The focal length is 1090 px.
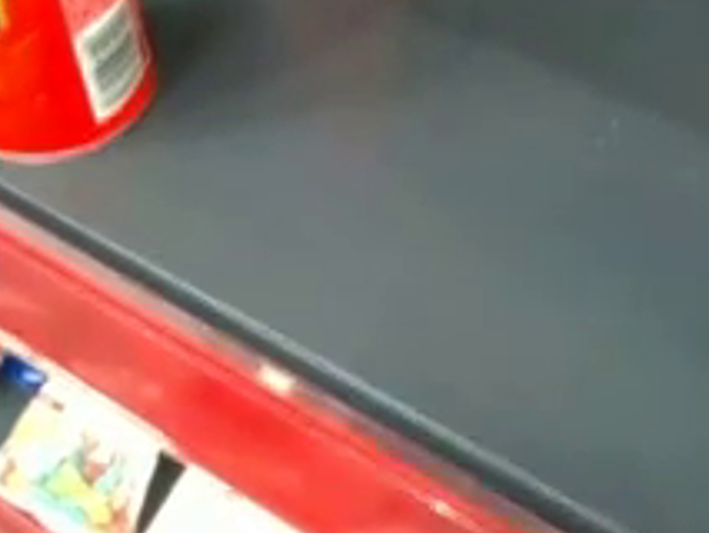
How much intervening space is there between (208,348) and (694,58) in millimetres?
182

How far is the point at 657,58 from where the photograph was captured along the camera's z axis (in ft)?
1.159

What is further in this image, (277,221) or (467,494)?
(277,221)

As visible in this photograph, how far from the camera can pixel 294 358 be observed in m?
0.288

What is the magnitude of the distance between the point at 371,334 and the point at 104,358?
0.269 ft

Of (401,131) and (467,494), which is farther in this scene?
(401,131)

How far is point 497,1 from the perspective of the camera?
14.69 inches

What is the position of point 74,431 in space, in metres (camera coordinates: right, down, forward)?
(-0.187, 0.110, 0.722)

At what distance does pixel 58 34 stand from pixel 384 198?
102 millimetres

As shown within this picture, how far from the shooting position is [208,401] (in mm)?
299

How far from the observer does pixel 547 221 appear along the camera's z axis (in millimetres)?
312

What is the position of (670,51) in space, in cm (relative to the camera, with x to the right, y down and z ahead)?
(10.1, -6.9, 35.5)

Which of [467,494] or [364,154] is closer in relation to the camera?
[467,494]

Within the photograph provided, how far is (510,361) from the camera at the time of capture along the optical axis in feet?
0.930

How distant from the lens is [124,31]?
317mm

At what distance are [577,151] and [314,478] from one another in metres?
0.125

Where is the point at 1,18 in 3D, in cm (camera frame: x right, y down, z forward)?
(-9.1, -6.4, 28.1)

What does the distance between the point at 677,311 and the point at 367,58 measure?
0.131 meters

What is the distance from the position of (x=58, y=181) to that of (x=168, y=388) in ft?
0.246

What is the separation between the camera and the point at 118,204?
0.323 metres

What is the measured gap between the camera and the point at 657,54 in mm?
354
